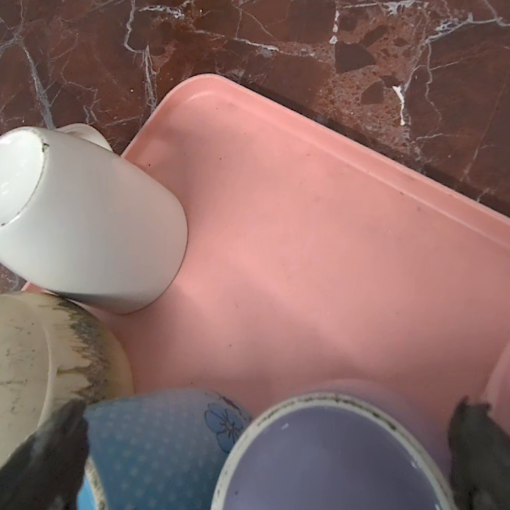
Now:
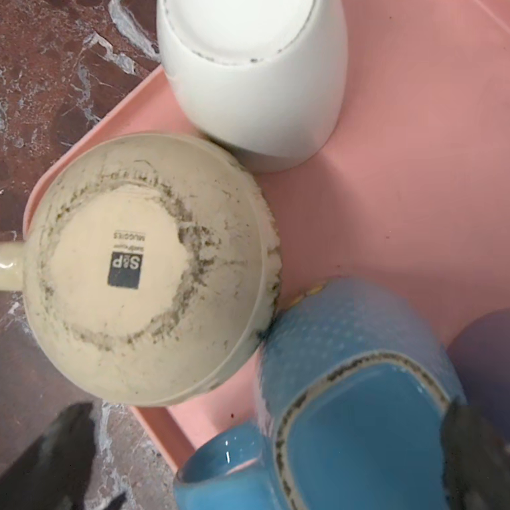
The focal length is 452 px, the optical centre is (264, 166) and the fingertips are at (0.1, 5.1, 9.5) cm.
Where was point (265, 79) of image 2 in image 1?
[24, 235]
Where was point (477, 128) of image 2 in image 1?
[294, 226]
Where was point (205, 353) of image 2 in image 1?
out of view
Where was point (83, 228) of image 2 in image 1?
out of view
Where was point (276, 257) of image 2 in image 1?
[77, 376]
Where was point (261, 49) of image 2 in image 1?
[9, 215]
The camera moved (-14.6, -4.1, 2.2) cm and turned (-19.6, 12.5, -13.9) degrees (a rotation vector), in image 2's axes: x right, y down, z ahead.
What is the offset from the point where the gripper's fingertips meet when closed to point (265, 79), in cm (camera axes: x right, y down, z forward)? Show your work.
Same point in image 1: (24, 235)
Lens distortion: small
With the camera's turn undone = (24, 235) rotated by (19.6, -12.5, 13.9) degrees = (-124, -8)
Parallax in x = -124 − 265 = -389 px
Pixels from centre = -124 − 264 = -388 px
Depth = (focal length × move right − pixels from centre × move ahead) / parallax = (452 × (-14.6) − (-388) × 2.2) / (-389) = (-6599.2 − (-853.6)) / (-389) = -5745.6 / (-389) = 14.8 cm
Right of the camera ≈ 0.0 cm
Down from the camera ≈ -2.7 cm
Offset = (right, down, depth) − fingertips = (0.0, -2.7, 14.8) − (0.1, 5.1, 9.5) = (-0.1, -7.8, 5.3) cm
If I closed now, would that point be between the fingertips? no
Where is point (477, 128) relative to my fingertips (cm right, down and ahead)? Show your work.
Same point in image 1: (294, 226)
Lens distortion: small
With the camera's turn undone = (294, 226) rotated by (19.6, -12.5, 13.9) degrees = (198, 64)
Parallax in x = 198 − 477 = -279 px
Pixels from centre = 198 − 264 = -66 px
Depth = (focal length × move right − pixels from centre × move ahead) / parallax = (452 × (-14.6) − (-66) × 2.2) / (-279) = (-6599.2 − (-145.2)) / (-279) = -6454 / (-279) = 23.1 cm
Right of the camera = (x − centre x) × depth / focal length = (477 − 264) × 23.1 / 452 = 10.9 cm
Down from the camera = (y − centre y) × depth / focal length = (128 − 166) × 23.1 / 452 = -1.9 cm
Offset = (right, down, depth) − fingertips = (10.9, -1.9, 23.1) − (0.1, 5.1, 9.5) = (10.8, -7.0, 13.6) cm
If I closed now, would that point be between the fingertips? no
